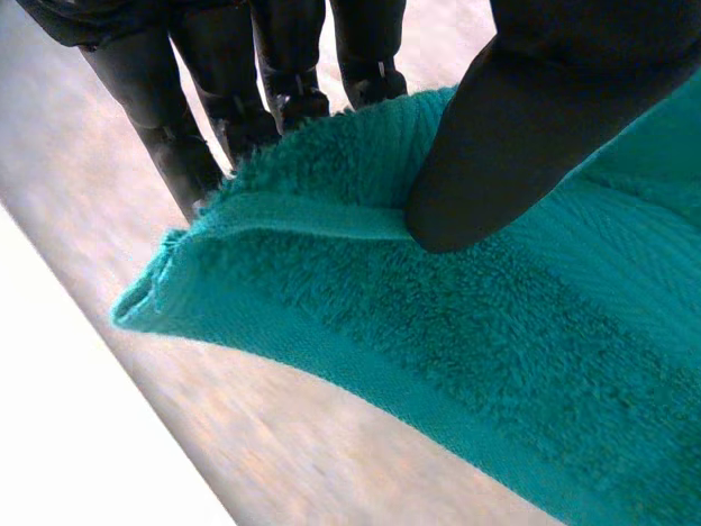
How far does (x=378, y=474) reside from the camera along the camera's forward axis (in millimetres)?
519

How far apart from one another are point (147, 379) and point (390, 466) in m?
0.375

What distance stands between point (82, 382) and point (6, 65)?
2.421ft

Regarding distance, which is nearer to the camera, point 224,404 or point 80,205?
point 224,404

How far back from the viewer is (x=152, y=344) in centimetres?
65.6

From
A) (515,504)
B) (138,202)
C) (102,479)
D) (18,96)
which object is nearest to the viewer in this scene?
(515,504)

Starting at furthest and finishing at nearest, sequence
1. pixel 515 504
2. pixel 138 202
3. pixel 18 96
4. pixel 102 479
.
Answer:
pixel 18 96 > pixel 138 202 > pixel 102 479 > pixel 515 504

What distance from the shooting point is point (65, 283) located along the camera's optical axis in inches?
29.23

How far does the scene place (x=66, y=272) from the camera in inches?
29.46

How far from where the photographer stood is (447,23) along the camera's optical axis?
2.018 ft

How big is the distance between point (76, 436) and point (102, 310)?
196 mm

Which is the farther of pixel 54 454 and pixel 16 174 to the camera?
pixel 16 174

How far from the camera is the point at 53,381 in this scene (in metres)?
0.637

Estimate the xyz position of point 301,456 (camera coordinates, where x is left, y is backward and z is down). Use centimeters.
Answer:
(6.1, -55.1, 24.4)

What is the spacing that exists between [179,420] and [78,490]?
14.1cm

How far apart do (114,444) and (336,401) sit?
1.050 ft

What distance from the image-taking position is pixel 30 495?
0.544m

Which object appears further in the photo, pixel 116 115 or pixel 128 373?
pixel 116 115

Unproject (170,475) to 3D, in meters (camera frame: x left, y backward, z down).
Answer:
(0.243, -0.589, 0.288)

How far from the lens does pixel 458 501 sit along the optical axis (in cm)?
48.5

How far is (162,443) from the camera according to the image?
2.011ft

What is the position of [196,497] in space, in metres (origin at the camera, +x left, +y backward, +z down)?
(0.205, -0.578, 0.311)

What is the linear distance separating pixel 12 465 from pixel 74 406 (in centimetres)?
9.3
